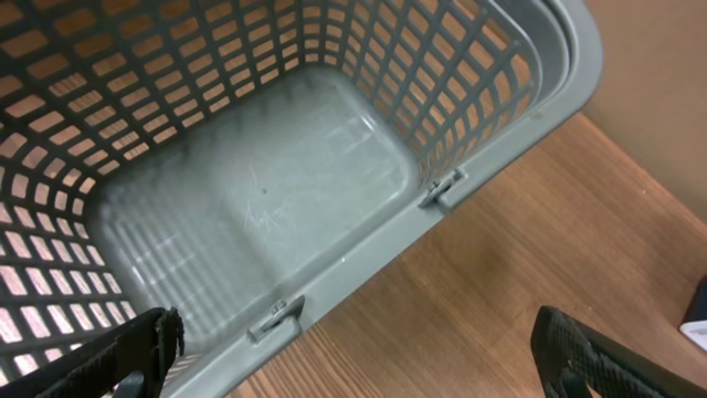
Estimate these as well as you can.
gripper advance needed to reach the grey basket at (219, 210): 30.0 centimetres
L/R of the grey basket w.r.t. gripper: Left
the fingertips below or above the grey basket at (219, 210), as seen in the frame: Below
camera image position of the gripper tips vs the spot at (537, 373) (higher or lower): Higher
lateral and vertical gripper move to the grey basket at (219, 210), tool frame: 15.8 centimetres to the left, 12.4 centimetres down
